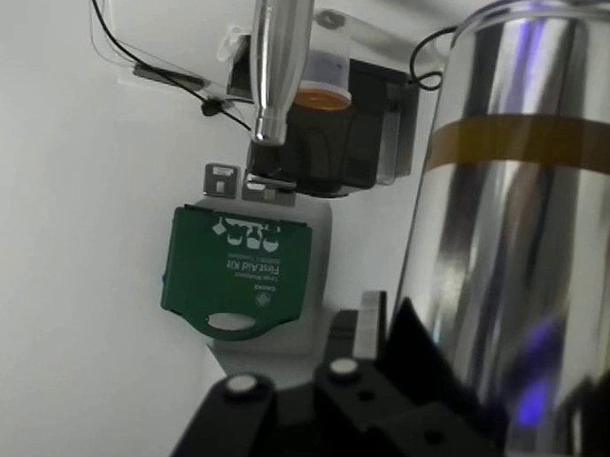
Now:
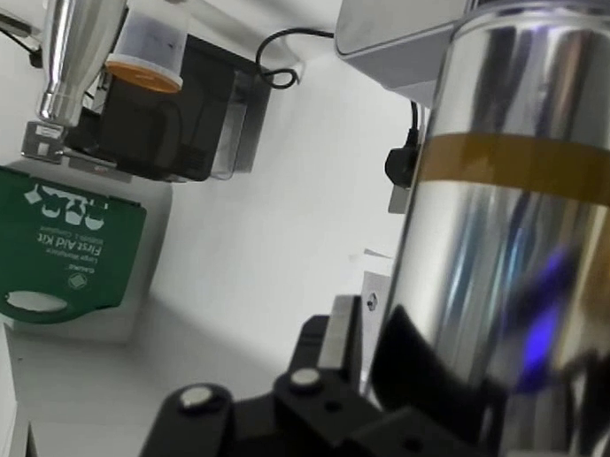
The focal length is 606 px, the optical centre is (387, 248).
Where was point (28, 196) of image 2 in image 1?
[216, 229]
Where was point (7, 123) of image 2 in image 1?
[190, 168]
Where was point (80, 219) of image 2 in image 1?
[258, 244]
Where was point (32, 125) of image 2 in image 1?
[209, 167]
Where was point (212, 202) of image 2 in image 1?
[374, 210]
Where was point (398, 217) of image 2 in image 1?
hidden
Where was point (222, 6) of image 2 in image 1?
[377, 22]
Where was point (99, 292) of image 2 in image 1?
[281, 307]
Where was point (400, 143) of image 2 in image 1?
hidden
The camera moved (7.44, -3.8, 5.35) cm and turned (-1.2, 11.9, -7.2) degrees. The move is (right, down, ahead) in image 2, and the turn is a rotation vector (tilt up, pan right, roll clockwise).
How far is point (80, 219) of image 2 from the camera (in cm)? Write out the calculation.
Match in image 1: (258, 244)
Lens distortion: small
Corrected for the turn = (258, 244) rotated by (1.2, -11.9, 7.2) degrees = (121, 205)
Parallax in x = 121 - 80 = 41 px
Pixels from centre = 121 - 387 = -266 px
Depth = (focal length * move right - pixels from centre * move ahead) / parallax = (606 * 7.44 - (-266) * 5.35) / 41 = (4508.64 - (-1423.1)) / 41 = 5931.74 / 41 = 144.7 cm
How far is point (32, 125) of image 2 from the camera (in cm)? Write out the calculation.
Match in image 1: (209, 167)
Lens distortion: small
Corrected for the turn = (209, 167) rotated by (1.2, -11.9, 7.2) degrees = (75, 114)
Parallax in x = 75 - 32 = 43 px
Pixels from centre = 75 - 387 = -312 px
Depth = (focal length * move right - pixels from centre * move ahead) / parallax = (606 * 7.44 - (-312) * 5.35) / 43 = (4508.64 - (-1669.2)) / 43 = 6177.84 / 43 = 143.7 cm
